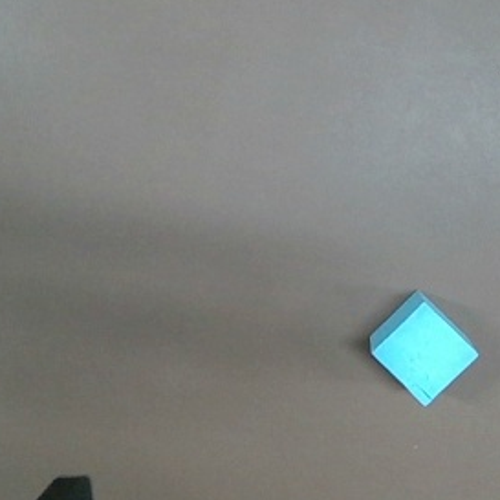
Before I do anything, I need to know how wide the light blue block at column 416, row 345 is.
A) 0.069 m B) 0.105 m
A
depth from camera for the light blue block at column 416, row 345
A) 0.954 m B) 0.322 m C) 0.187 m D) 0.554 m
D
